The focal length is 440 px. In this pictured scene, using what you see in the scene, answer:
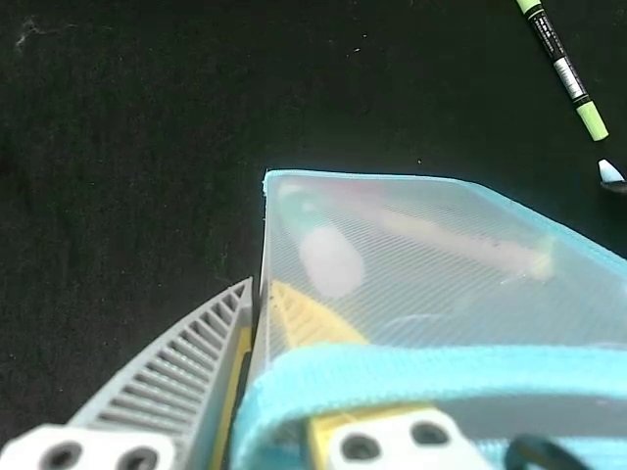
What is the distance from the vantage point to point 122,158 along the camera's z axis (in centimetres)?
32.6

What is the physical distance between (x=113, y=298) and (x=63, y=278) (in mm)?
37

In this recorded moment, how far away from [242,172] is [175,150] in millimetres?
51

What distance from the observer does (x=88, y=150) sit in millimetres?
324

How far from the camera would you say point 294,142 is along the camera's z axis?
0.340m

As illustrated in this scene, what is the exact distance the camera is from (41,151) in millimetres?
321

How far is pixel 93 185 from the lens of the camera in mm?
322

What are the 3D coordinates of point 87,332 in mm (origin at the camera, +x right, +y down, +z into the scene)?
(-148, 71, 308)

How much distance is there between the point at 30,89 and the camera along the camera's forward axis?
0.326 m

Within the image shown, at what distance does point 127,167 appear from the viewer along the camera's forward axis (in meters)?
0.326

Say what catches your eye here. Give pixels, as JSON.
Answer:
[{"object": "marker", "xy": [564, 68]}]

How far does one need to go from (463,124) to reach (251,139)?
162 mm

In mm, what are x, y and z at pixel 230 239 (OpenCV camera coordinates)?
(-53, 8, 328)

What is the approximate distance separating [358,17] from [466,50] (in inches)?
3.45

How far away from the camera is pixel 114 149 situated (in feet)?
1.069
